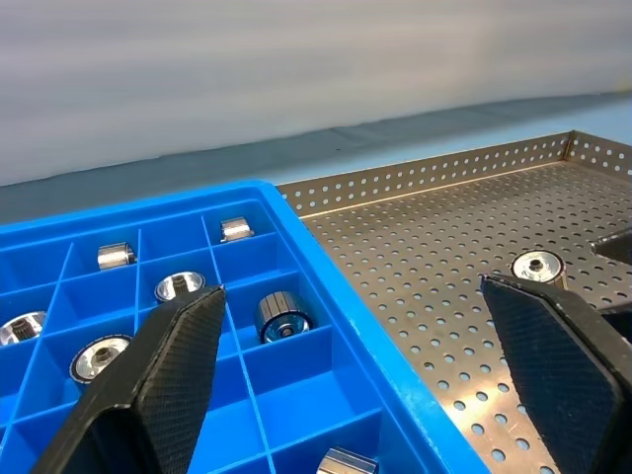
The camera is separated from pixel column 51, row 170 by 0.526 metres.
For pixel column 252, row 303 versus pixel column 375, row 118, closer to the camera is pixel column 252, row 303.
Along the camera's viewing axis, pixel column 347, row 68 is 0.622 metres out.
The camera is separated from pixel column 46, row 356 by 0.210 metres.
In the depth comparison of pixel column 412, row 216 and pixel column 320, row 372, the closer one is pixel column 320, row 372.
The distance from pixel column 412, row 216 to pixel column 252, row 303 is 0.224 metres.
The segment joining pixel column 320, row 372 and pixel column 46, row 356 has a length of 0.151 metres.
